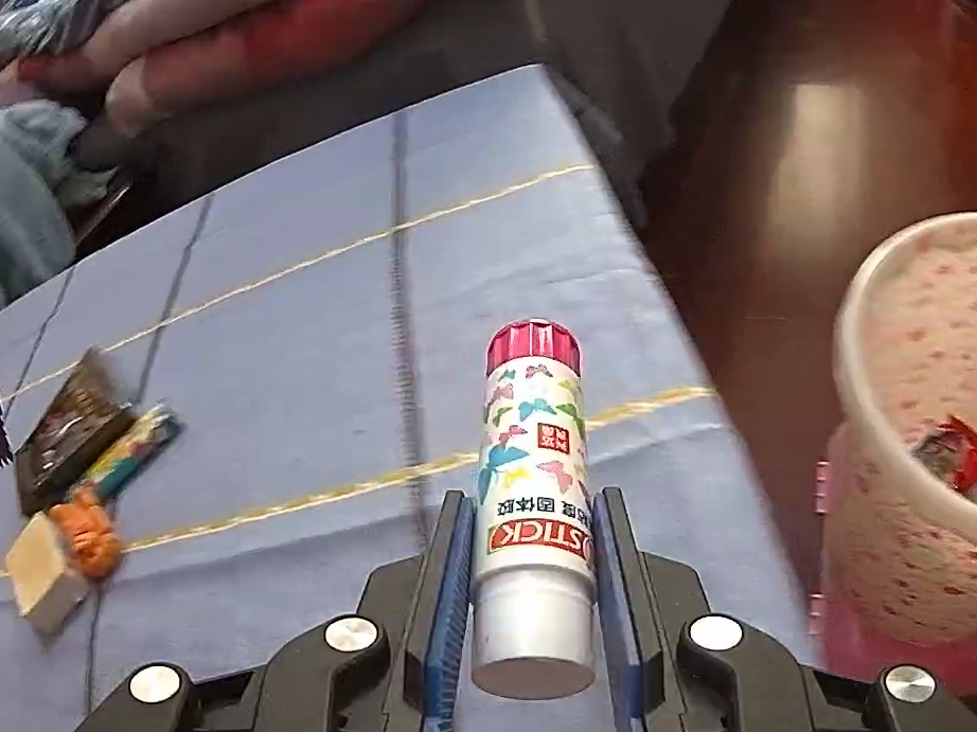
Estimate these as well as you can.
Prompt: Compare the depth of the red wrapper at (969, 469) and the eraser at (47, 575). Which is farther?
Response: The red wrapper is further away.

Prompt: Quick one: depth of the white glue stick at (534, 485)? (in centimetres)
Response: 11.0 cm from the camera.

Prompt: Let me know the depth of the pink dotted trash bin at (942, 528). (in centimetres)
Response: It's about 24.0 cm away.

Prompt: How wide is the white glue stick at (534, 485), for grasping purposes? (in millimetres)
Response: I'd put it at 20 mm.

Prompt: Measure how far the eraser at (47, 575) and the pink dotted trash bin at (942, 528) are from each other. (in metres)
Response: Estimated: 0.405 m.

